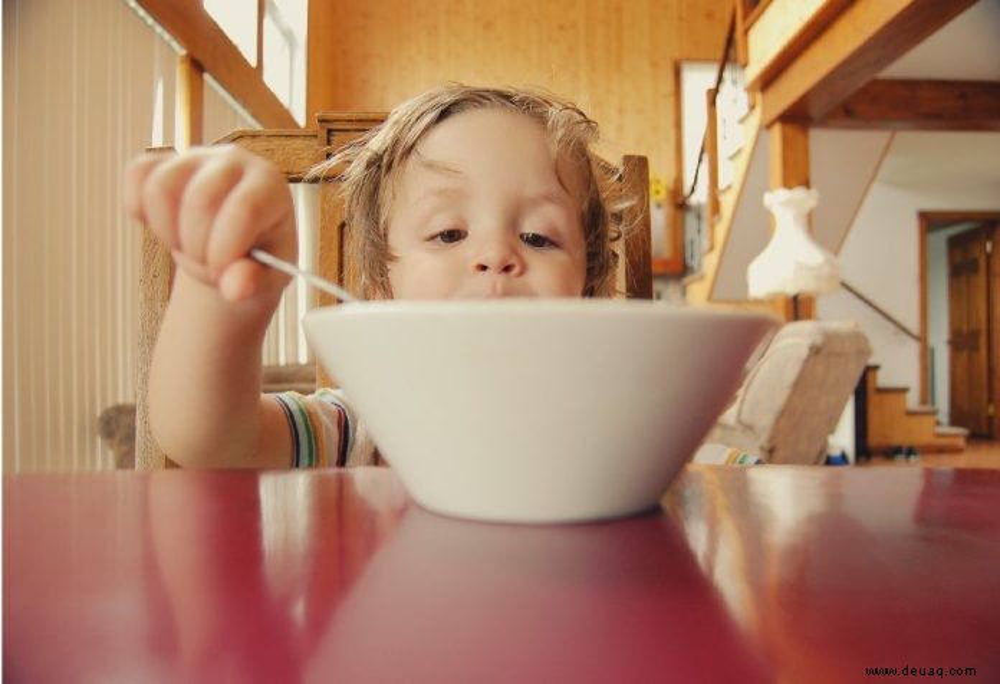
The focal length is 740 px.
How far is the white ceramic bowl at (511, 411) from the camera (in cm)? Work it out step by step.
Edges: (304, 332), (773, 332)
Real span: about 18.2 cm
Apparent span = 773 - 304 = 469 px
Distance = focal length * real span / apparent span = 740 * 18.2 / 469 = 28.7 cm
